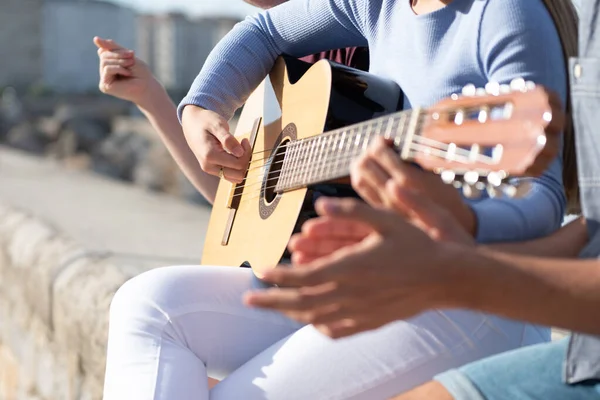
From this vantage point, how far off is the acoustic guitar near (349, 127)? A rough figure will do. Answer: 222 centimetres
